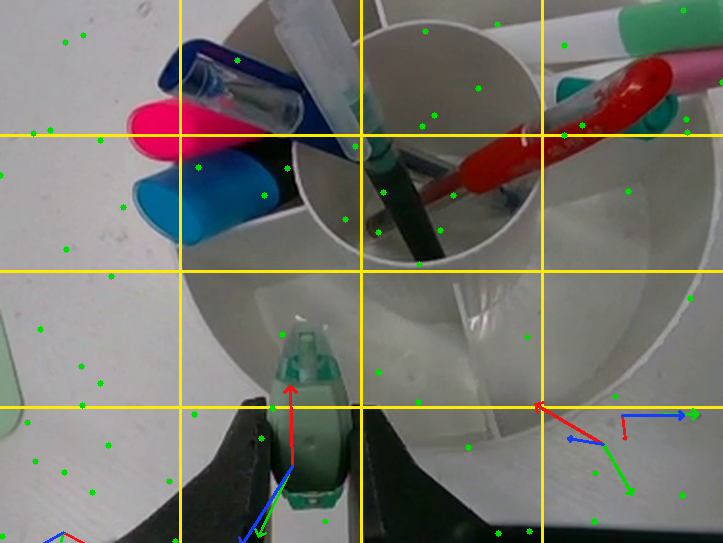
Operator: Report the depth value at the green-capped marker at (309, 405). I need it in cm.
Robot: 12.4
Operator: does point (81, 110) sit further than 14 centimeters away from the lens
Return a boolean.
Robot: True
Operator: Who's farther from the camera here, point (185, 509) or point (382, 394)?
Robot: point (382, 394)
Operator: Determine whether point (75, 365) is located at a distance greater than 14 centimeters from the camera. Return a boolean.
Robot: True
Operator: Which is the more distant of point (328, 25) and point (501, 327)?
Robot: point (501, 327)
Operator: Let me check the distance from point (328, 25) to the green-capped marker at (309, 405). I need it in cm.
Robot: 7.7
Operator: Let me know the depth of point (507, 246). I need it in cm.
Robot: 18.8
